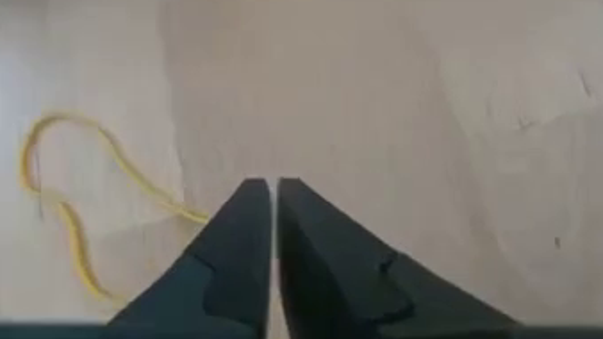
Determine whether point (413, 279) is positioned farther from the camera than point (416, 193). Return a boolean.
false
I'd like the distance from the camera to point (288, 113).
198 mm
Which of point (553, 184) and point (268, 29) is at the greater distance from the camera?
point (268, 29)
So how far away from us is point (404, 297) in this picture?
69 mm
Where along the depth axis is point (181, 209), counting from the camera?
204 mm
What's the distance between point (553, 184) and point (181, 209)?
116 mm
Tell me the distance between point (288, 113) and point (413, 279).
129 mm
